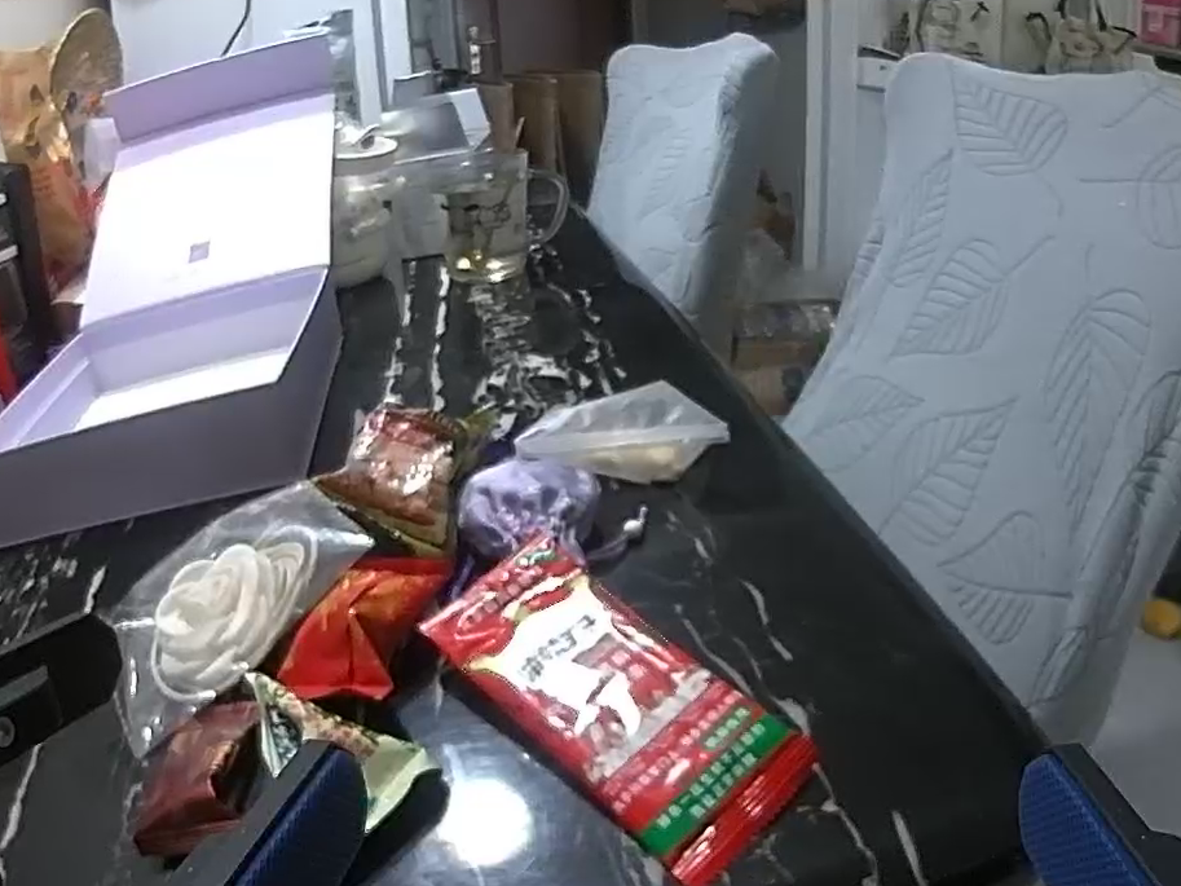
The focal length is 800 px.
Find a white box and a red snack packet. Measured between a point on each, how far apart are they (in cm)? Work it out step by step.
White box: at (167, 414), depth ≈ 34.2 cm
Red snack packet: at (670, 746), depth ≈ 22.7 cm
Gap across the image ≈ 28.8 cm
Depth gap = 34.2 - 22.7 = 11.5 cm
Distance = √(gap across the image² + depth gap²) = √(28.8² + 11.5²) = 31.0 cm
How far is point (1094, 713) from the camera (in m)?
0.51
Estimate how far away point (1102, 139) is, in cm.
50.4
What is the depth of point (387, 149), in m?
0.63
